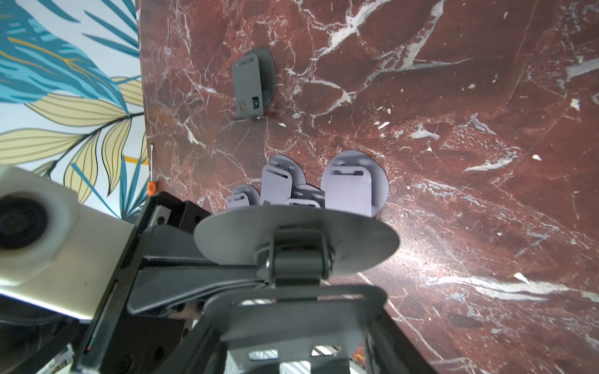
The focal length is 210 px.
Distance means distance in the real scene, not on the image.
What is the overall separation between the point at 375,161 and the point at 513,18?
150mm

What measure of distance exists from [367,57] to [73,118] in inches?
27.00

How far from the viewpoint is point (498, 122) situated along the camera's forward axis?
18.4 centimetres

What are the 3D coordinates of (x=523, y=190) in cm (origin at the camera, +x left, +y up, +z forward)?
(-19.8, -0.5, 18.2)

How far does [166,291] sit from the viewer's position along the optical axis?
0.108 metres

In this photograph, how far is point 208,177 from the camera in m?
0.443

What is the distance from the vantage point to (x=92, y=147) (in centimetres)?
55.8

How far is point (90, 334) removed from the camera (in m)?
0.111

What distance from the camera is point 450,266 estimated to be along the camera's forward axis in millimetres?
221

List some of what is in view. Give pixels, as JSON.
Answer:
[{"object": "dark grey metal phone stand", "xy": [293, 236]}]

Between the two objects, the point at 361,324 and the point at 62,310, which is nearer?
the point at 361,324

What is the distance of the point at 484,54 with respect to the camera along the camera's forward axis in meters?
0.182

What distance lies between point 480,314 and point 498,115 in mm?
181

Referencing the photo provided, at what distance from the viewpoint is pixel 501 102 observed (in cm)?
18.1

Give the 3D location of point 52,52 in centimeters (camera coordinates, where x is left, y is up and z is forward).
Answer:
(53.6, 27.2, 46.5)

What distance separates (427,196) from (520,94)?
0.106m

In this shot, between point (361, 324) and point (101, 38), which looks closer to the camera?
point (361, 324)
